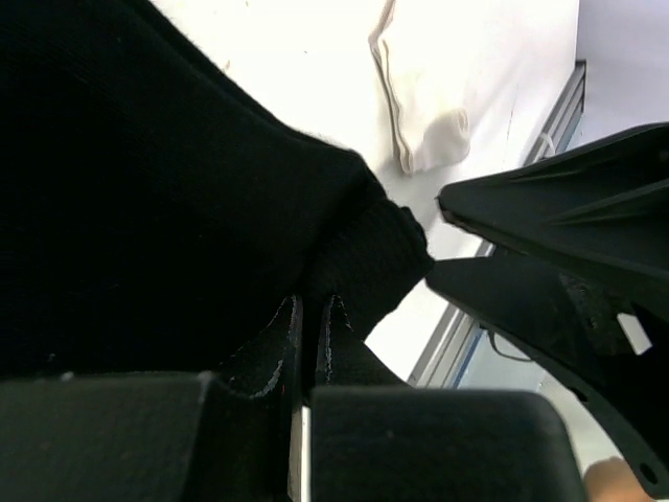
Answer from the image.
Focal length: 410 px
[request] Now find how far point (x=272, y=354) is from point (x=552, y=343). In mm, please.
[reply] I'd say 128 mm.
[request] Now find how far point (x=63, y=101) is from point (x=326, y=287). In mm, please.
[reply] I'd say 89 mm.
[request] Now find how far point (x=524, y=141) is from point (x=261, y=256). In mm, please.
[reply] I'd say 331 mm.
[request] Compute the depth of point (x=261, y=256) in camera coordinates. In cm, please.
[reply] 13.1 cm from the camera.
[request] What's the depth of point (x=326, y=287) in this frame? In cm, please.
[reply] Its depth is about 14.0 cm.
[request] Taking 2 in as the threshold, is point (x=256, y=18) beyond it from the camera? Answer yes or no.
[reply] Yes
